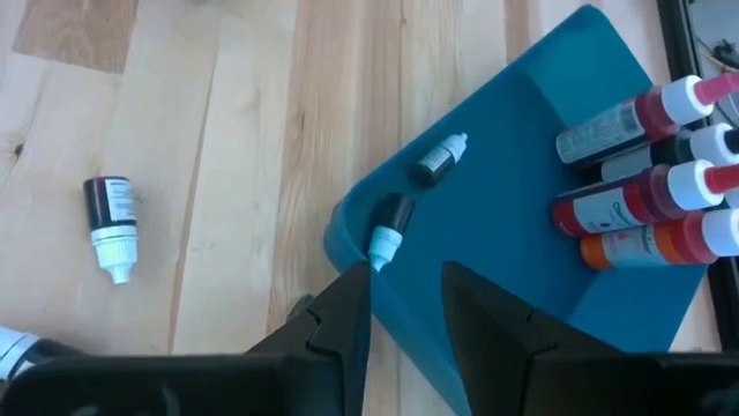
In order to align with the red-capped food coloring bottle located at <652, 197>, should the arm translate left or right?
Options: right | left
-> right
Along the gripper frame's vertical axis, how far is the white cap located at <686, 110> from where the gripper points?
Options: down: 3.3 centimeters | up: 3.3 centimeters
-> up: 3.3 centimeters
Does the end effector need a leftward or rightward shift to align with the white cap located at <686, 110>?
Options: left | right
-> right
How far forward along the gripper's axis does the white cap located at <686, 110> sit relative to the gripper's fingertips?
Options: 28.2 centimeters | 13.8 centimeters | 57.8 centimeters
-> 13.8 centimeters
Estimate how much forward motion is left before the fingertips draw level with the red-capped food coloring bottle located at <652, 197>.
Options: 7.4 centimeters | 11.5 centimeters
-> 11.5 centimeters
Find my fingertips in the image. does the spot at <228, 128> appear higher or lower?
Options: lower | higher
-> higher
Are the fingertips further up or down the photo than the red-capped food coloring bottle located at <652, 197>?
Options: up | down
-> down
